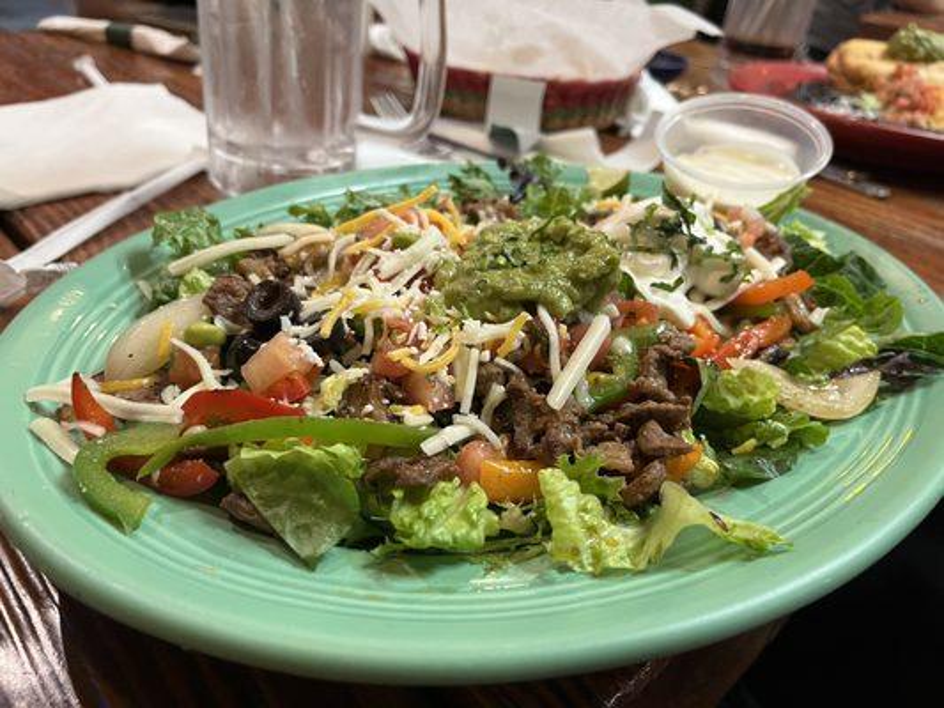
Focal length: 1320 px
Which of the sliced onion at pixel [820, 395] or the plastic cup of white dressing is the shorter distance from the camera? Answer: the sliced onion
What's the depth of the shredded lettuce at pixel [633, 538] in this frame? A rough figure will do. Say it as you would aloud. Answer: thirty-one centimetres
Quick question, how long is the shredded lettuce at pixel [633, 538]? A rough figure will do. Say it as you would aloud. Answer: five centimetres
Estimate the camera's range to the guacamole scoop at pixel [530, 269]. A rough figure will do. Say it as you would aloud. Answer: thirty-six centimetres
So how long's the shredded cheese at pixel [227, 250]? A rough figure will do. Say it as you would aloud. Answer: four centimetres
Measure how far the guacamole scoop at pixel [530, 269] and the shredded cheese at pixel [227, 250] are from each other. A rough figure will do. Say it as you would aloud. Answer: nine centimetres
